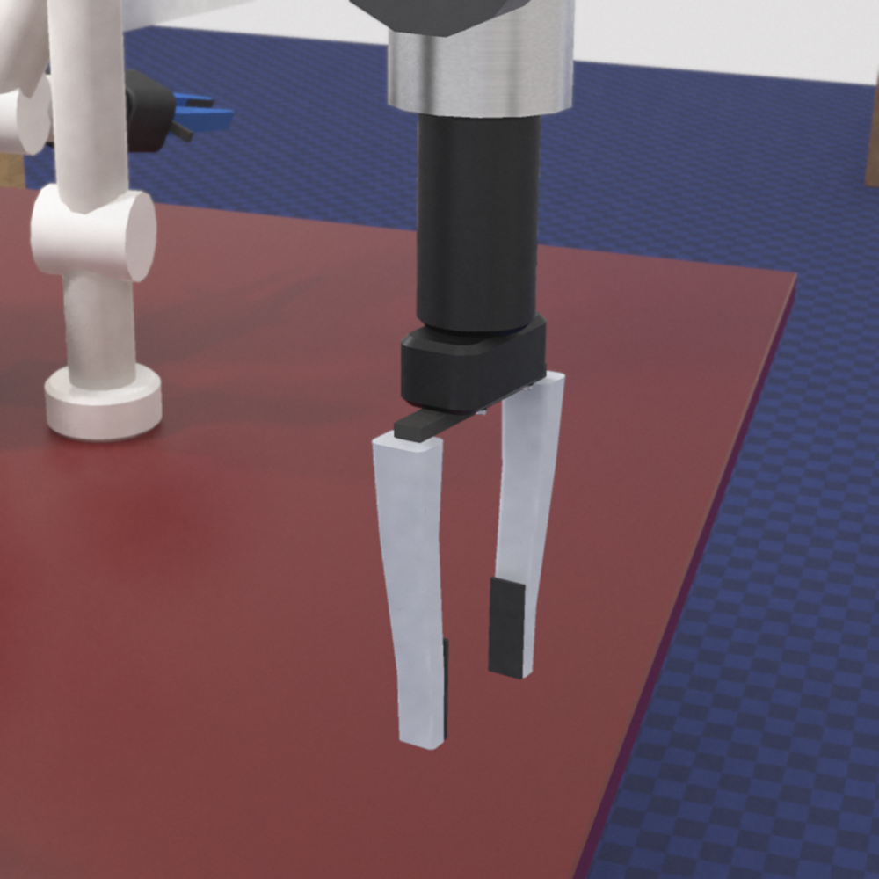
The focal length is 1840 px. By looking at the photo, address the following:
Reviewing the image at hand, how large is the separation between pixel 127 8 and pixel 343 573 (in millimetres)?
5006

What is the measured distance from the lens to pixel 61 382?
1360 millimetres

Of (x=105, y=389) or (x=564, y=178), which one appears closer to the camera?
(x=105, y=389)

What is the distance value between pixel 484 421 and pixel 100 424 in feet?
0.94

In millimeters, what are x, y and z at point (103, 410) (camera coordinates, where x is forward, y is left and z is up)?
(1335, 244, 21)

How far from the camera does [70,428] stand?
52.92 inches

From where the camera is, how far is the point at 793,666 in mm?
2303

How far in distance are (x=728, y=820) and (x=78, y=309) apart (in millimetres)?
1019

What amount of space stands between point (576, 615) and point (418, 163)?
0.54 meters

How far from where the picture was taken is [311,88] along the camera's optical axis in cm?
519.7

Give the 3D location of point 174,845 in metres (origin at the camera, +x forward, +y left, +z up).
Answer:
(0.902, 0.130, -0.199)

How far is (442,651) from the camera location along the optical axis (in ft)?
2.17

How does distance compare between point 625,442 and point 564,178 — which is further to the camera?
point 564,178

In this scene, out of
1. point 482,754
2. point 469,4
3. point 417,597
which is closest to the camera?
point 469,4

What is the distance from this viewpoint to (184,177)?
169.67 inches

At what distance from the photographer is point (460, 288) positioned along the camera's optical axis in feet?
2.07

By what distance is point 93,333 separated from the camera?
4.362 ft

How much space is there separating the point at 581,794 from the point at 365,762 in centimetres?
11.5

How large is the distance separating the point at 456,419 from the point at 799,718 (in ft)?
5.38

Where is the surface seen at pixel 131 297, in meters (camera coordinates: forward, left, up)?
(1.343, 0.225, 0.104)

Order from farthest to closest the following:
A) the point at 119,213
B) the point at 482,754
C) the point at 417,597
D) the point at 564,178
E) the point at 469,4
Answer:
the point at 564,178, the point at 119,213, the point at 482,754, the point at 417,597, the point at 469,4

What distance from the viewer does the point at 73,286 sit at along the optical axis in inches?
51.95

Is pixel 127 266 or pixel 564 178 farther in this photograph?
pixel 564 178
